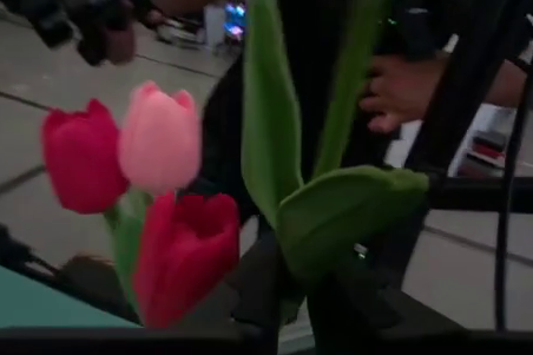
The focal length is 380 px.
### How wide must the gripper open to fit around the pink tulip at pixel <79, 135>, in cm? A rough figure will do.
My estimate is 3 centimetres.

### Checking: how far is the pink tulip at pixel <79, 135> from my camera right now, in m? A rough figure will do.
Around 0.15 metres.

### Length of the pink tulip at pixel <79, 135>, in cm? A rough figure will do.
My estimate is 4 centimetres.

